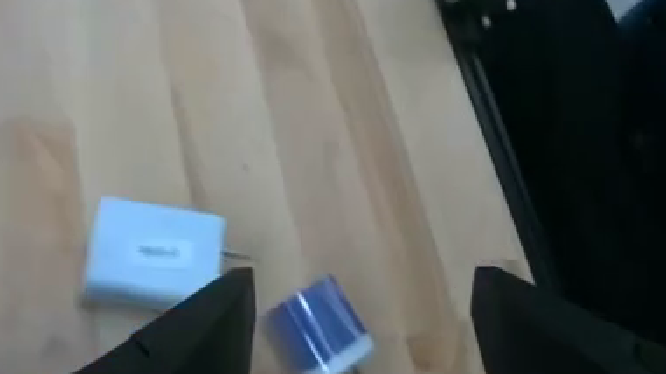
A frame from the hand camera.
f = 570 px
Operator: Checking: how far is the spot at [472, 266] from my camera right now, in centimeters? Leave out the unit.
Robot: 29.9
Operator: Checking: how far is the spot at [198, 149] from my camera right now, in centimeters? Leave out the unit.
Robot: 24.9
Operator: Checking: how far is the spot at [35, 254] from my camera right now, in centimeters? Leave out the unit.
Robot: 20.2
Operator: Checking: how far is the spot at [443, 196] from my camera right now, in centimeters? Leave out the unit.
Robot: 30.7
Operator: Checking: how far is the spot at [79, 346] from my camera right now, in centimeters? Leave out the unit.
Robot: 19.8
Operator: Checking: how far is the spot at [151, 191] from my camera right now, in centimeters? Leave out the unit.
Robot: 23.1
